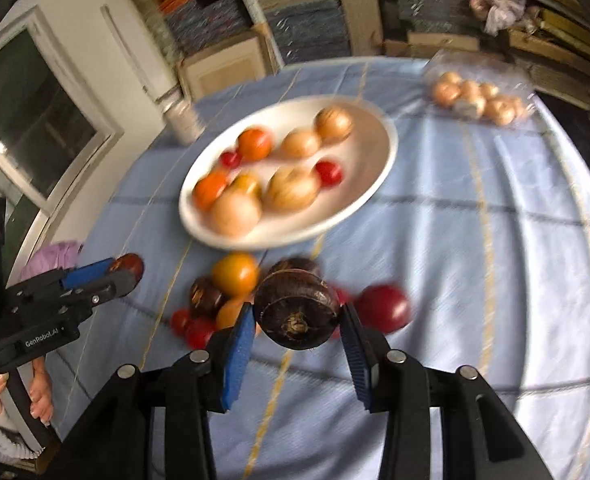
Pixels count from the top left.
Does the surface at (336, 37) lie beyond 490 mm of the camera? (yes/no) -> Yes.
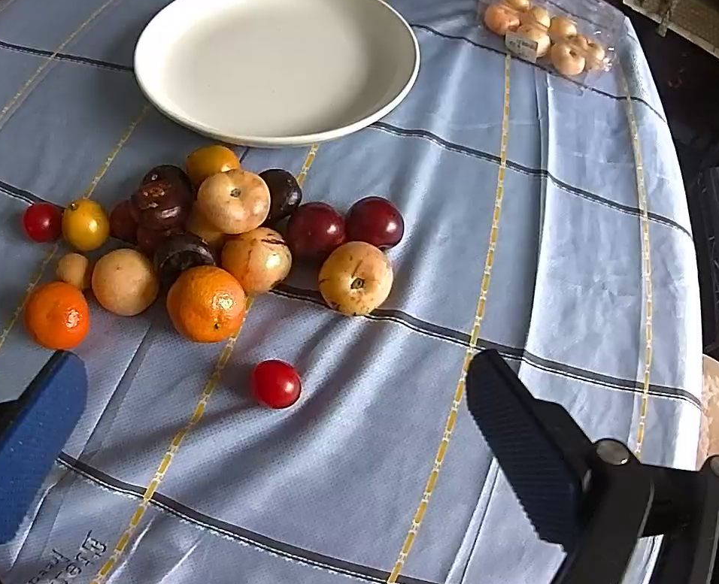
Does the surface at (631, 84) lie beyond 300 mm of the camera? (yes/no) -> Yes.
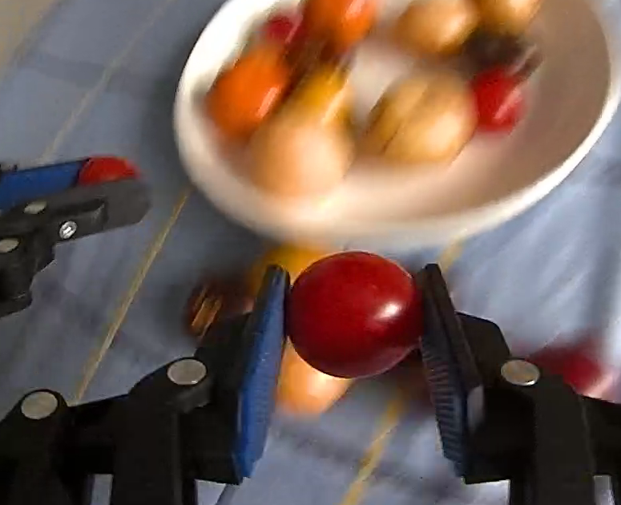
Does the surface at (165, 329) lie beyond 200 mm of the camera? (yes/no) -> Yes.
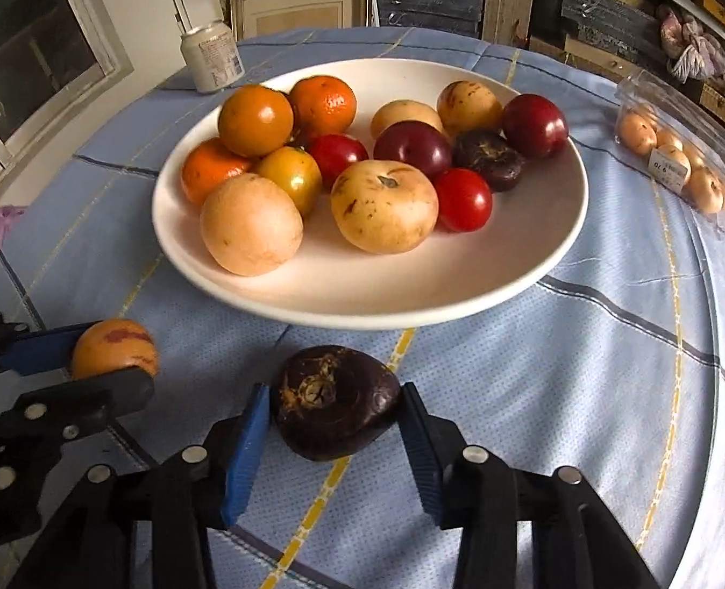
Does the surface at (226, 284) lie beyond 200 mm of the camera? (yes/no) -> No.
